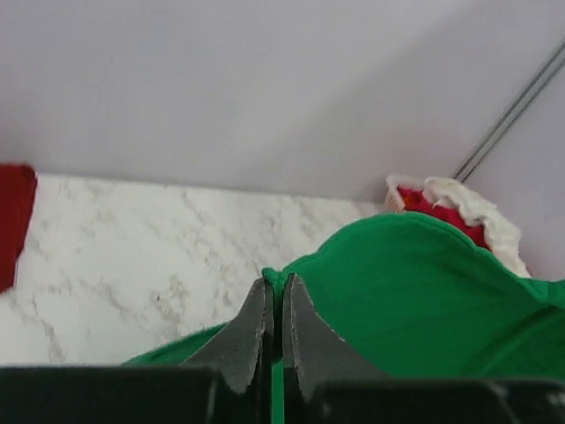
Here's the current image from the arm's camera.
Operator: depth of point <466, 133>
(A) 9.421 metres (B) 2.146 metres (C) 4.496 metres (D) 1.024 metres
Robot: D
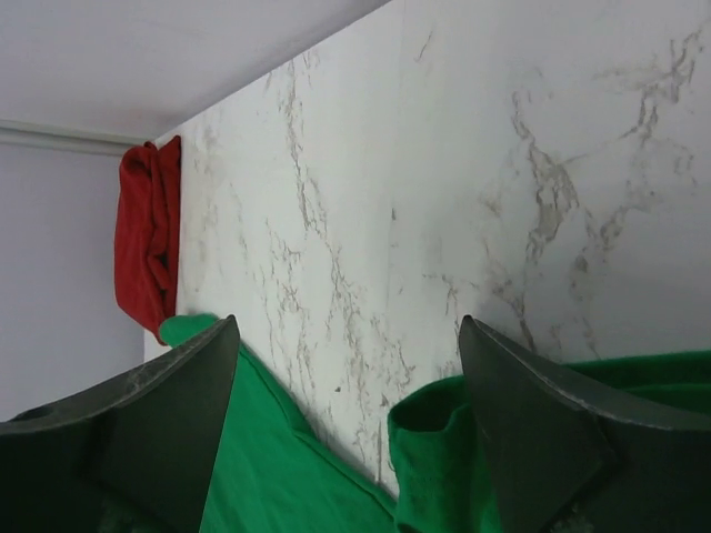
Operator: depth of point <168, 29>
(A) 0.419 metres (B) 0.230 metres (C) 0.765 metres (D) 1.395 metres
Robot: B
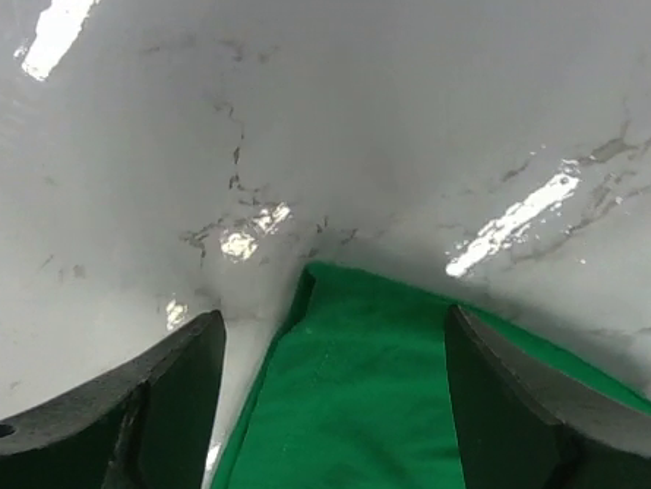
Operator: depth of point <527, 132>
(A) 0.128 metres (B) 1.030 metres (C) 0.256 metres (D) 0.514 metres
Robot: A
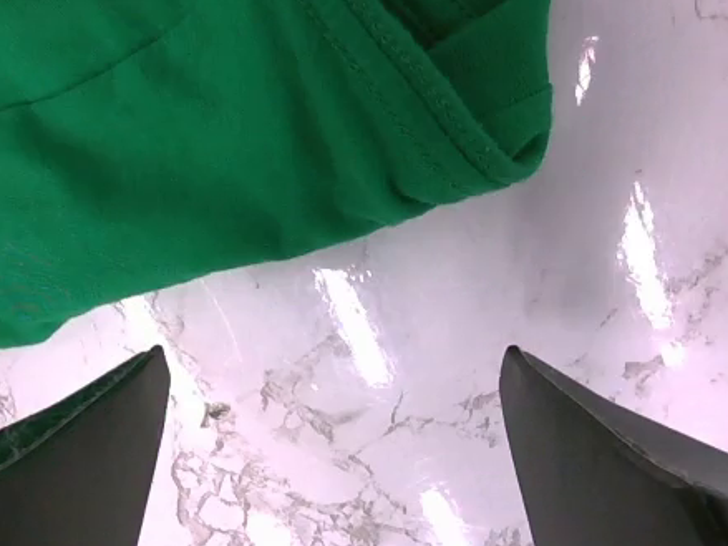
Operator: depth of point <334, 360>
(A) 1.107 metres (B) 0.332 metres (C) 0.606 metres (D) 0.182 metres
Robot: D
